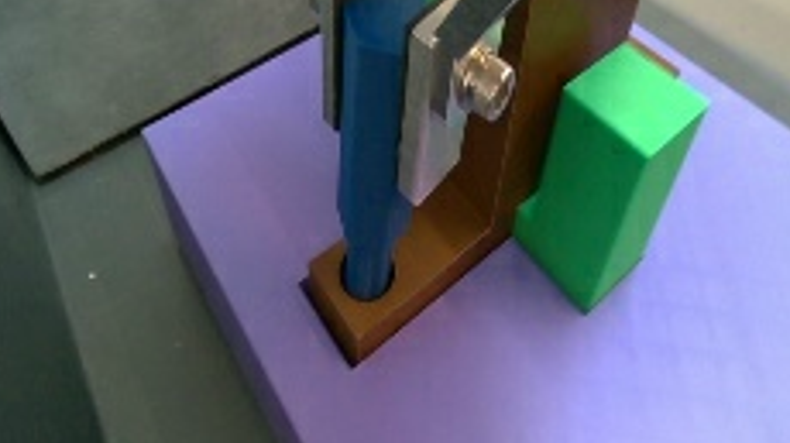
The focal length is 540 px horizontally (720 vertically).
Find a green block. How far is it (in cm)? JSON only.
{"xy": [626, 128], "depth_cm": 15.3}
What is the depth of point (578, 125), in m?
0.163
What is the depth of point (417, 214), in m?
0.198
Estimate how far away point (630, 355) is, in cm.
17.7
